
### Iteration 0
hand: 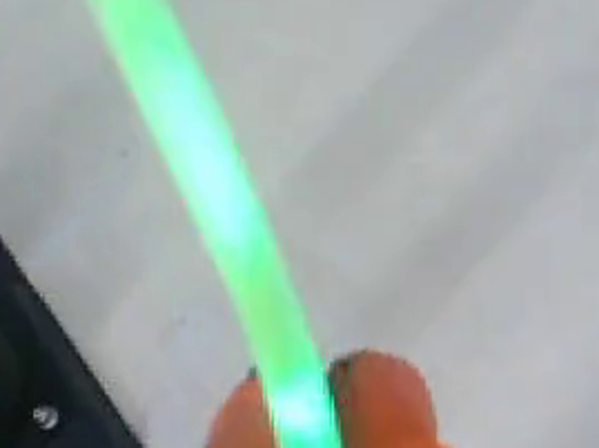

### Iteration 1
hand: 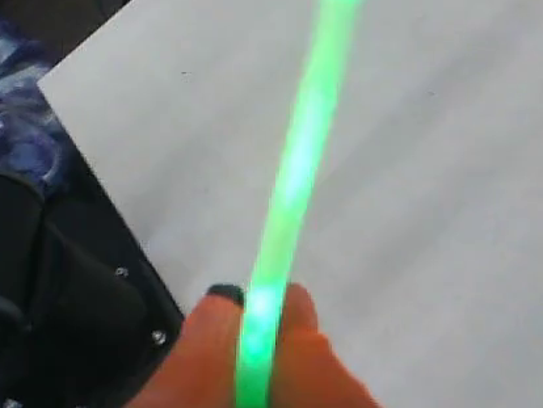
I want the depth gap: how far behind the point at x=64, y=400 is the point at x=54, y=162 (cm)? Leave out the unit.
52.8
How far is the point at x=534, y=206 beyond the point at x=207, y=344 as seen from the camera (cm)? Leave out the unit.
28.4
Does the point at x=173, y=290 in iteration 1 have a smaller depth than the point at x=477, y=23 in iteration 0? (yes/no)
No.
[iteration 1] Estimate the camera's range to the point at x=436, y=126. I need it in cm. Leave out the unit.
44.4
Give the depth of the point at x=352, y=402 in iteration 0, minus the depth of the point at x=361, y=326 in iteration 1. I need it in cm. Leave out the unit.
-29.0
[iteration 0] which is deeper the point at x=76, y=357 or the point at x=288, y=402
point at x=76, y=357
